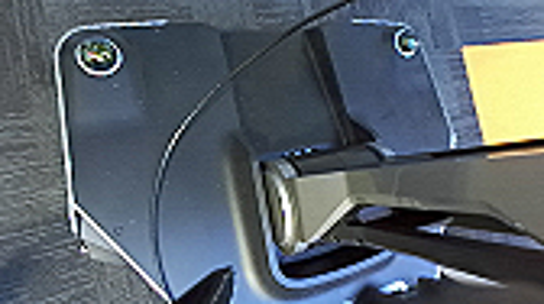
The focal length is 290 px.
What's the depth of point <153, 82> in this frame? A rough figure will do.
Somewhere near 16 inches.

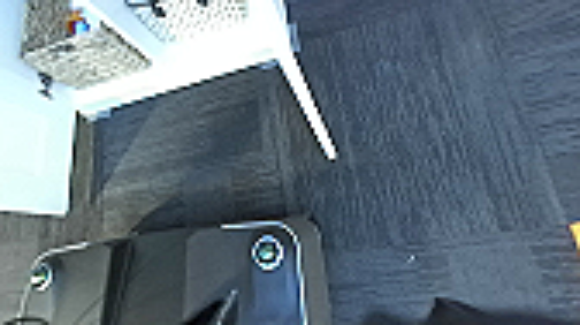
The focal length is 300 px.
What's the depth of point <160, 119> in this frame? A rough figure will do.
Somewhere near 42 inches.

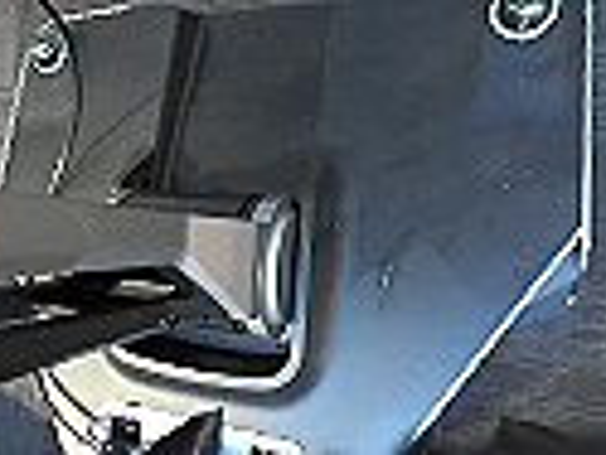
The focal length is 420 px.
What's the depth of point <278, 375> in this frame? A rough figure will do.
Somewhere near 15 inches.

